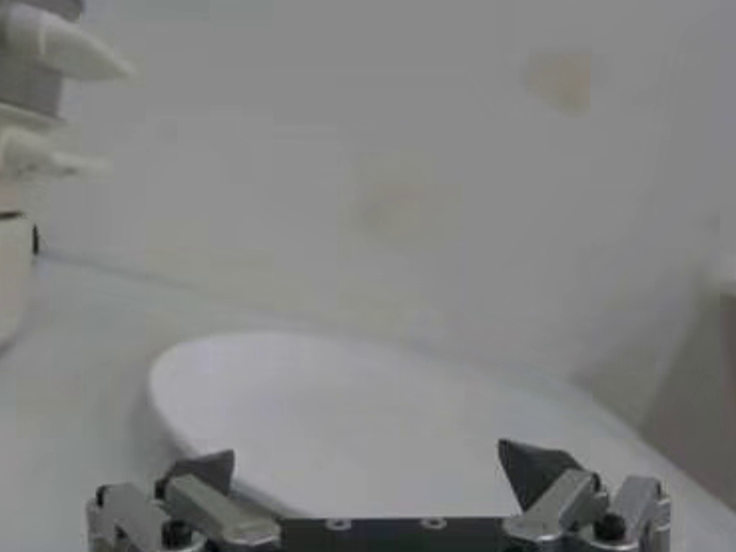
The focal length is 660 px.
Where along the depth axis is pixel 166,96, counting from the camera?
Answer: 69 cm
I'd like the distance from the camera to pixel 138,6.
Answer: 69 cm
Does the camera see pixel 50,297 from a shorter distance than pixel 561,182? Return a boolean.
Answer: true
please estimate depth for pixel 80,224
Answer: 70 cm
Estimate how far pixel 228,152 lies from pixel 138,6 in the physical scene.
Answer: 18 cm
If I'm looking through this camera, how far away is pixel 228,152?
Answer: 70 cm
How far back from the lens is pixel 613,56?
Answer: 73 cm
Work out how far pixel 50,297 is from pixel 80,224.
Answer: 17 cm
